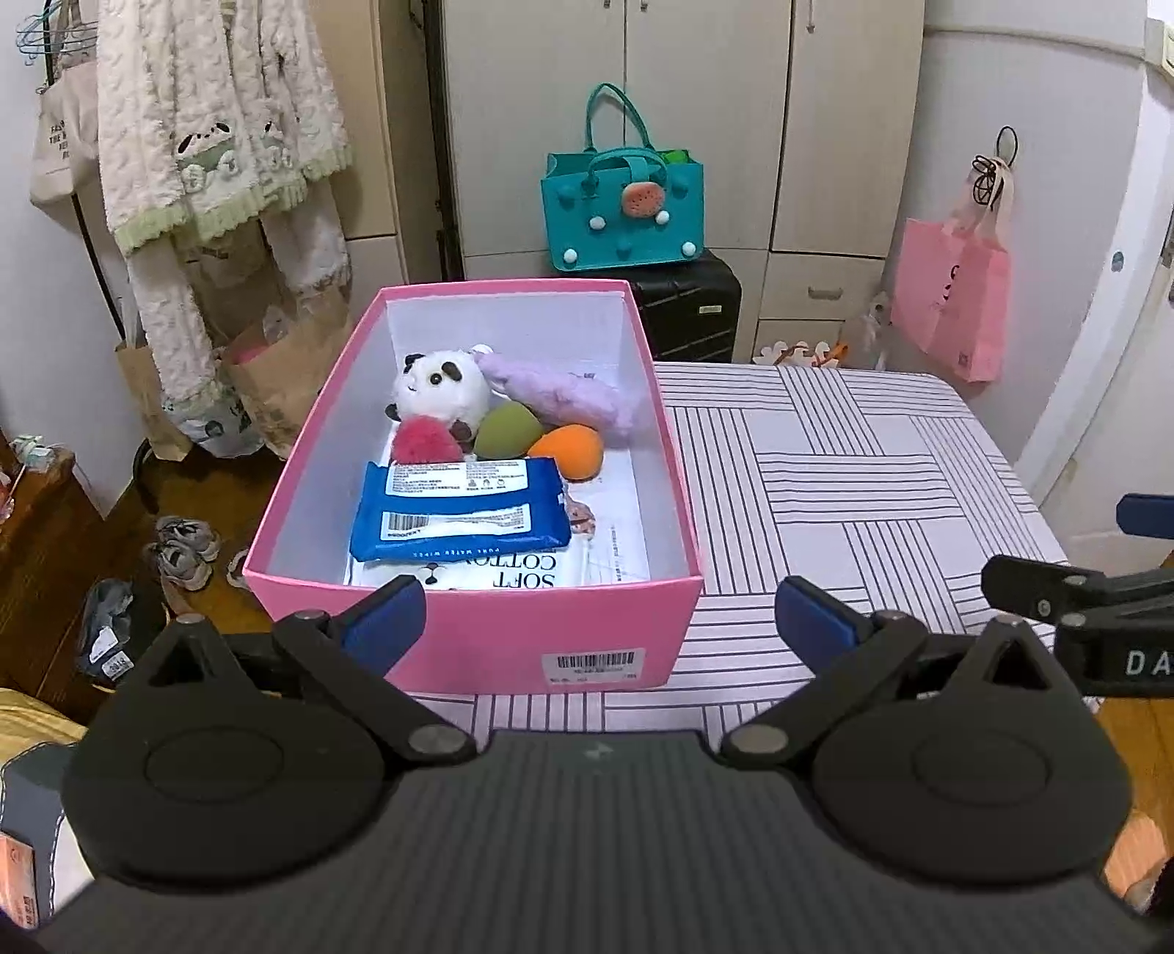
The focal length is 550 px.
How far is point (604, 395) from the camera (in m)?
0.388
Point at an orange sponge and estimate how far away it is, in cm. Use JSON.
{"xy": [573, 448], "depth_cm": 39.4}
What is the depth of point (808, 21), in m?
0.822
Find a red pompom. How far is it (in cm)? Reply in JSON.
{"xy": [425, 439], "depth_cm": 36.9}
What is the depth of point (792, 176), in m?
1.074
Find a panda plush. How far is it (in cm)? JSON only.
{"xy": [439, 386], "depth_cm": 38.3}
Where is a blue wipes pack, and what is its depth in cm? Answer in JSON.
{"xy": [461, 509], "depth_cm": 33.2}
